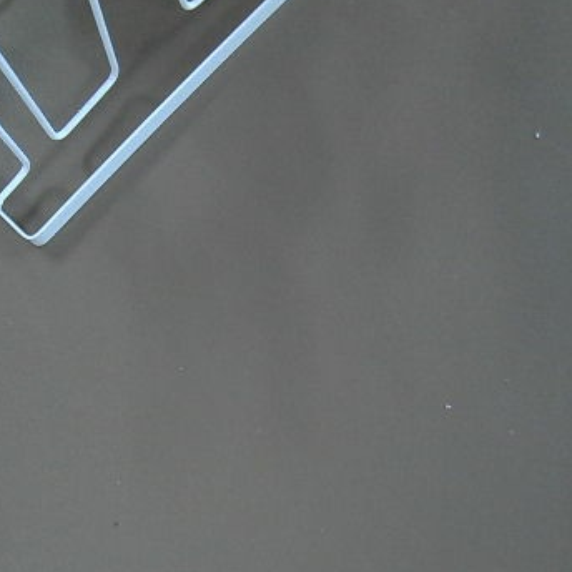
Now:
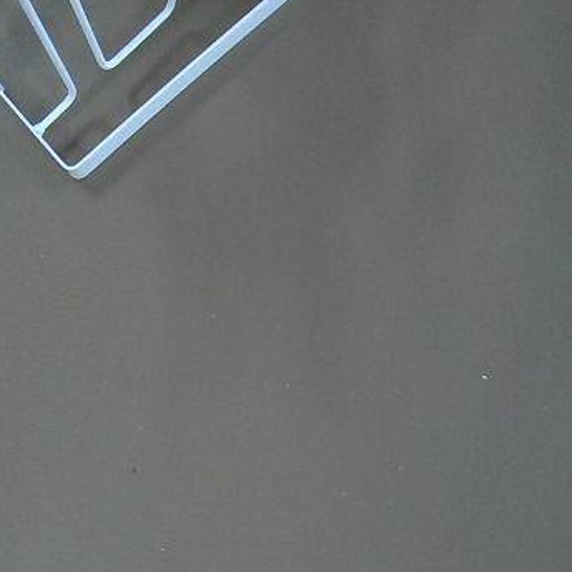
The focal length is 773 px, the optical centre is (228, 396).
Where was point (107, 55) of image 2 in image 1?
[56, 126]
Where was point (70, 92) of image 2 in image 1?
[24, 164]
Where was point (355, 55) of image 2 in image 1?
[297, 105]
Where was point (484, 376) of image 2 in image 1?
[448, 406]
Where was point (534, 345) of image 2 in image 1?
[494, 372]
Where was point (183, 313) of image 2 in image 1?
[151, 368]
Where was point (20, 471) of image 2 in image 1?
[5, 534]
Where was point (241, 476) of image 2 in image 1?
[220, 522]
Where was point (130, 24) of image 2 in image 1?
[76, 94]
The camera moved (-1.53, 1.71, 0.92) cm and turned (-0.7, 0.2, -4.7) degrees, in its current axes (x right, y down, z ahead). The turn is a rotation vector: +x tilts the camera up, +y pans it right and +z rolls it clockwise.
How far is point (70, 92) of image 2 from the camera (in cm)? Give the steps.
Same point in image 1: (24, 164)
Lens distortion: small
Without the rotation = (24, 164) rotated by (0.7, -0.2, 4.7) degrees = (41, 137)
Parallax in y = 137 - 92 = 45 px
Pixels from centre = 137 - 396 = -259 px
Depth = (focal length * move down - pixels from centre * move ahead) / parallax = (773 * 1.71 - (-259) * 0.92) / 45 = (1321.83 - (-238.28)) / 45 = 1560.11 / 45 = 34.7 cm
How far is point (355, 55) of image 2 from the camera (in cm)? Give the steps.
Same point in image 1: (297, 105)
Lens distortion: small
Without the rotation = (297, 105) rotated by (0.7, -0.2, 4.7) degrees = (319, 101)
Parallax in y = 101 - 55 = 46 px
Pixels from centre = 101 - 396 = -295 px
Depth = (focal length * move down - pixels from centre * move ahead) / parallax = (773 * 1.71 - (-295) * 0.92) / 46 = (1321.83 - (-271.4)) / 46 = 1593.23 / 46 = 34.6 cm
